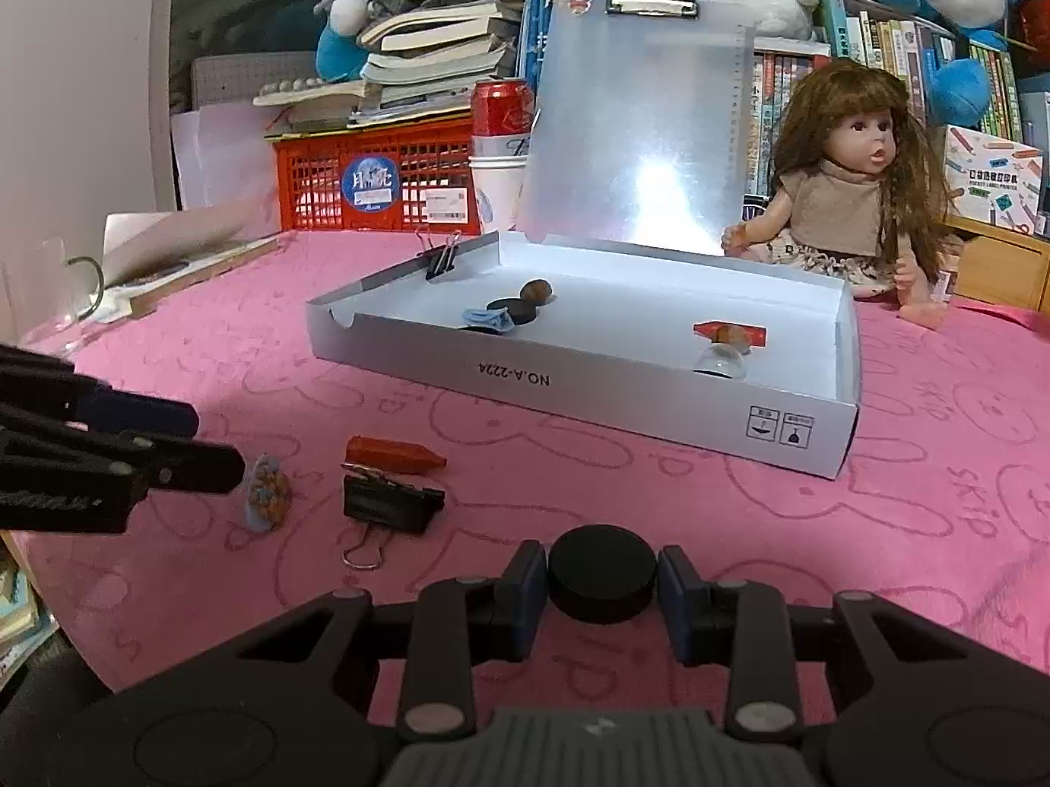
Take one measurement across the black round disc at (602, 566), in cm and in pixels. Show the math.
Physical size ≈ 2.7 cm
Opposite edges: (602, 525), (602, 623)
Size in the image = 623 - 525 = 98 px
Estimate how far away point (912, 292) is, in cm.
43.1
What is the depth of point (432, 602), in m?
0.086
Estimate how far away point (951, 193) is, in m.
0.475
